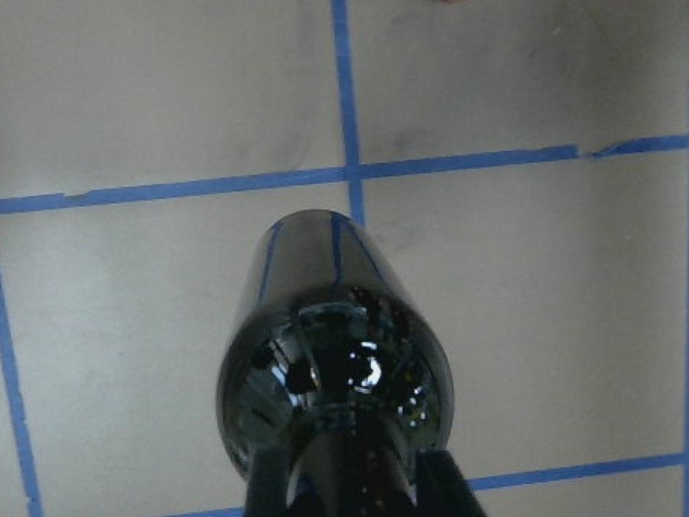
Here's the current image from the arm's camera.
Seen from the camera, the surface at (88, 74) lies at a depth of 16.8 inches.
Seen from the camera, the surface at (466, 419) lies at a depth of 20.2 inches.
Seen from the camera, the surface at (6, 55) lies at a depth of 16.4 inches.
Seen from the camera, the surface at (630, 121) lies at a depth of 18.8 inches.
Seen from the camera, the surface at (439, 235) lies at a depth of 18.9 inches.
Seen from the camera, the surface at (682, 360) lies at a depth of 20.6 inches.
